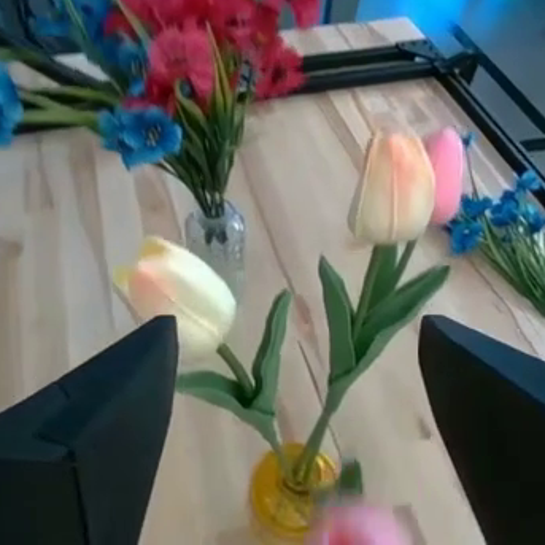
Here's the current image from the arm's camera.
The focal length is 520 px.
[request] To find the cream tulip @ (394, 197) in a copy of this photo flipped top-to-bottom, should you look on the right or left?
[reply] Right.
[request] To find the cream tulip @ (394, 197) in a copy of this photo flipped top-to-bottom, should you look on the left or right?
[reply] Right.
